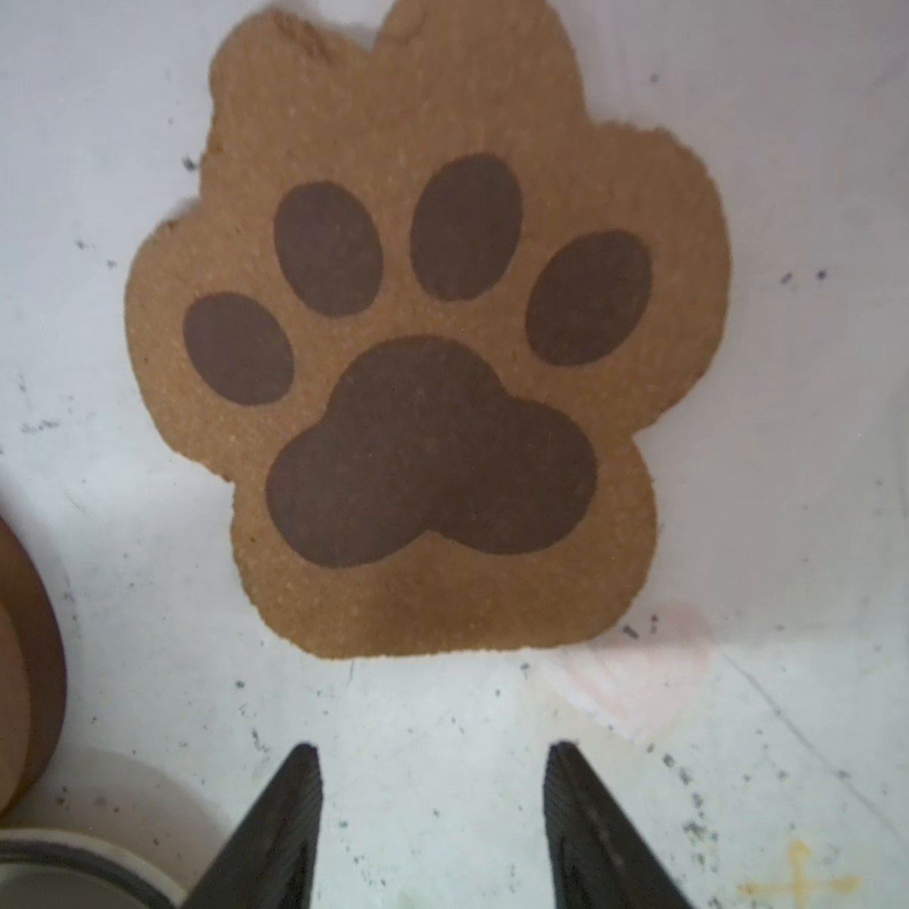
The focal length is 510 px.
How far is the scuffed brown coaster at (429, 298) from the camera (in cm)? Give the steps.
Physical size ≈ 12.1 cm
Edges: (127, 328), (721, 328)
Size in the image = 721 - 127 = 594 px
Depth = focal length × physical size / size in the image = 510 × 12.1 / 594 = 10.4 cm
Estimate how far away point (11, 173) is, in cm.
11.0
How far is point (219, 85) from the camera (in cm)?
9.8
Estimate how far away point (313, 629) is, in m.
0.12
